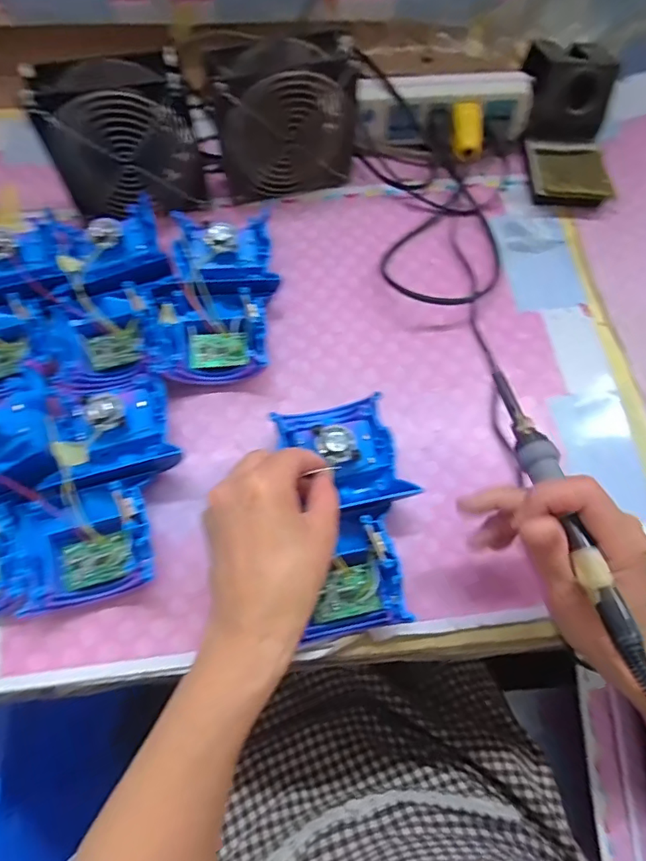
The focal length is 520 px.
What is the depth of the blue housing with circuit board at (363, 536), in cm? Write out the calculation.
Edges: (339, 407), (371, 629)
Physical size ≈ 15.2 cm
Apparent size = √((371 − 339)² + (629 − 407)²) = 224 px
Depth = focal length × physical size ÷ apparent size = 520 × 15.2 ÷ 224 = 35.3 cm
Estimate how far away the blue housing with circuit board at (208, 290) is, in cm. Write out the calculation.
Edges: (213, 222), (213, 385)
Physical size ≈ 13.4 cm
Apparent size = 385 − 222 = 163 px
Depth = focal length × physical size ÷ apparent size = 520 × 13.4 ÷ 163 = 42.7 cm
